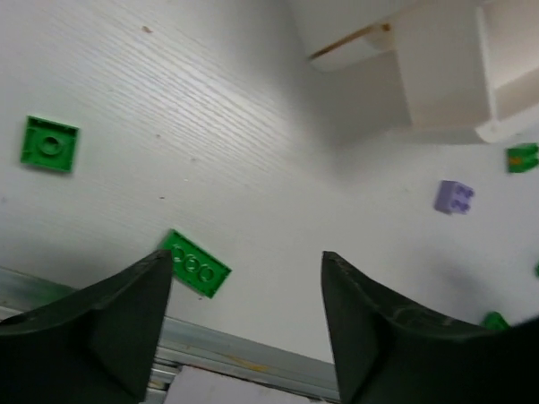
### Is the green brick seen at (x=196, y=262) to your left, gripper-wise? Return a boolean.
true

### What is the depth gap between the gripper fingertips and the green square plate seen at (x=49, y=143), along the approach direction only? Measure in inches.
4.3in forward.

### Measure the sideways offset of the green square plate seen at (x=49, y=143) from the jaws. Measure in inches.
5.4in to the left.

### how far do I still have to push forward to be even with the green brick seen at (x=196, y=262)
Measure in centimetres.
8.1cm forward.

